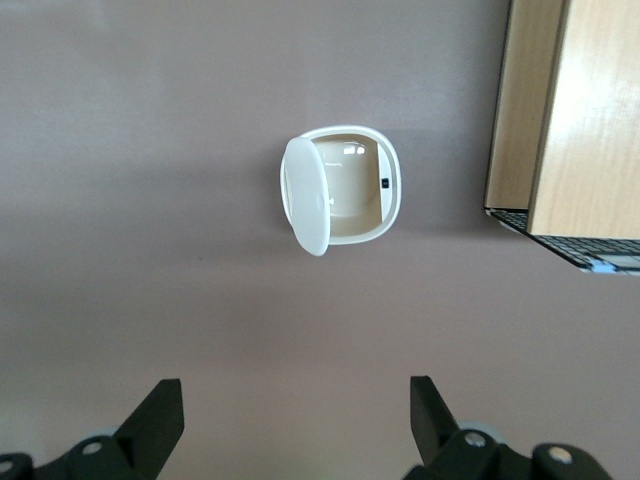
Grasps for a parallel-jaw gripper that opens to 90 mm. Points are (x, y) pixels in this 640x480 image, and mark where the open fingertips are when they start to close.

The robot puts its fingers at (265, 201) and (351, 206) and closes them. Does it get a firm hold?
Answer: Yes

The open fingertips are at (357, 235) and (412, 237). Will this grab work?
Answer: No

